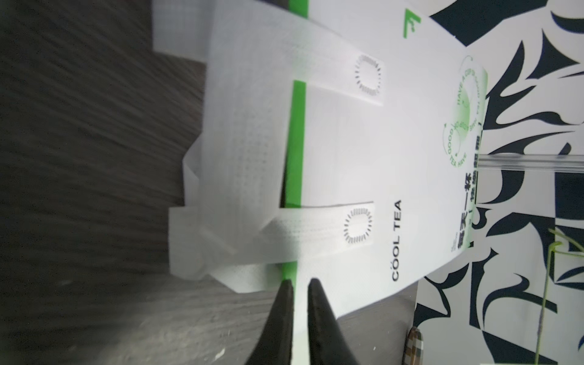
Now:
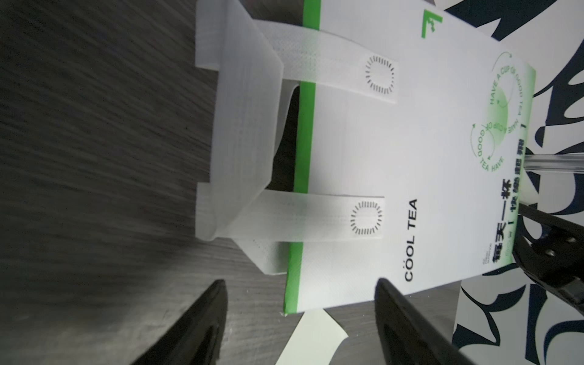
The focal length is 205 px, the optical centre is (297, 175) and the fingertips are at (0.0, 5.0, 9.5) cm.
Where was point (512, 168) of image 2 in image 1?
[472, 162]
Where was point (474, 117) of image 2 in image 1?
[445, 117]
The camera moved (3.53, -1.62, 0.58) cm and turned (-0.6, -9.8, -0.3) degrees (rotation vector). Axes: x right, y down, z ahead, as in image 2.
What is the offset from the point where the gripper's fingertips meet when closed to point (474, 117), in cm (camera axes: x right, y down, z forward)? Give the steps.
Same point in image 1: (445, 117)
Lens distortion: small
Without the rotation = (445, 117) rotated by (0.6, 9.8, 0.3) degrees = (508, 106)
Shift in x = 508 - 474 = 34 px
Pixels from centre = 508 - 297 = 211 px
Depth = (focal length * move right - pixels from centre * move ahead) / shift = (205 * 3.53 - 211 * 0.58) / 34 = (723.65 - 122.38) / 34 = 601.27 / 34 = 17.7 cm
Right of the camera ~ 15.3 cm
Down from the camera ~ -4.7 cm
Offset = (right, down, depth) - fingertips = (15.3, -4.7, 17.7) - (0.0, 5.0, 9.5) = (15.3, -9.7, 8.2) cm
Between the fingers? no
